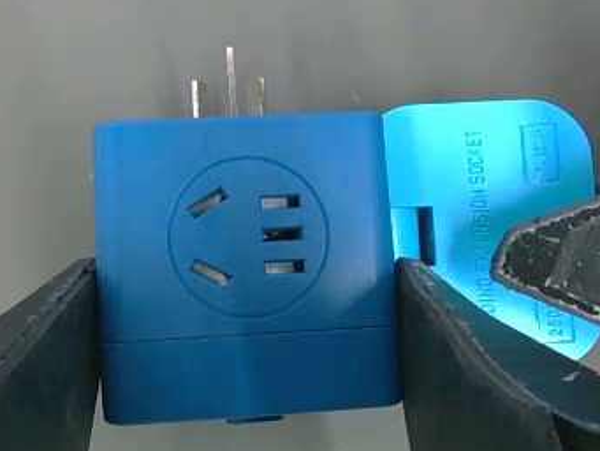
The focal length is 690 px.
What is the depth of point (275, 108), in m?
0.198
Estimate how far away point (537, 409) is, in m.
0.073
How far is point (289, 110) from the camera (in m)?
0.198
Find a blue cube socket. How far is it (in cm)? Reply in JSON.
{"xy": [245, 228], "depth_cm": 13.2}
